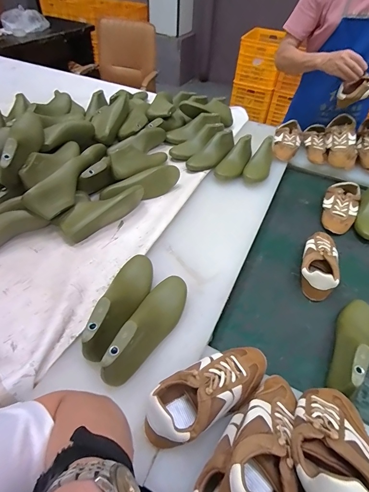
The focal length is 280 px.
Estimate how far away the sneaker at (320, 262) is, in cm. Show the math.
Opposite edges: (319, 231), (321, 301)
Actual span parallel to the image plane ≈ 19.0 cm
Span in pixels = √((321 - 319)² + (301 - 231)²) = 70 px
Depth = focal length × actual span / span in pixels = 280 × 19.0 / 70 = 76.0 cm
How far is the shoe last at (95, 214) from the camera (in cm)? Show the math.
Opposite edges: (60, 232), (142, 186)
Actual span parallel to the image plane ≈ 25.6 cm
Span in pixels = √((142 - 60)² + (232 - 186)²) = 94 px
Depth = focal length × actual span / span in pixels = 280 × 25.6 / 94 = 76.3 cm
